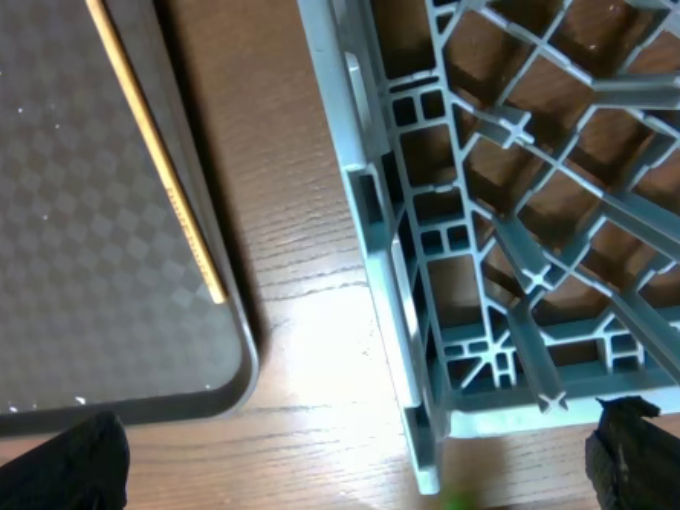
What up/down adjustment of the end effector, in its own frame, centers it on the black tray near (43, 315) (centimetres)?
It's 8.9 centimetres down.

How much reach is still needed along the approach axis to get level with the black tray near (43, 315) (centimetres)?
Approximately 21.0 centimetres.

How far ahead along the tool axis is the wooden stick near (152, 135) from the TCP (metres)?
It's 0.204 metres.

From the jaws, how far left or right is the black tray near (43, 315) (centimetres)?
Just about 20.3 centimetres to the left.

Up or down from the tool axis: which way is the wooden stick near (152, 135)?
Shift up.

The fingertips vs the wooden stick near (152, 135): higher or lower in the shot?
The fingertips are lower in the shot.

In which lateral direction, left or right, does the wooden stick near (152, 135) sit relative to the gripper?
Easy: left.

